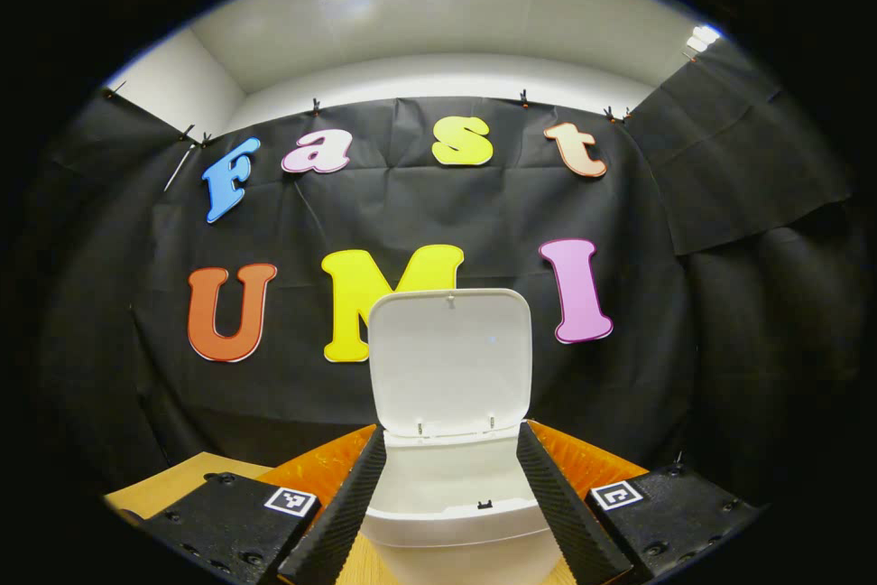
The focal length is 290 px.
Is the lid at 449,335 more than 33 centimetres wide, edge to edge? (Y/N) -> N
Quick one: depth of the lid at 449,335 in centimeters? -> roughly 30.3 centimetres
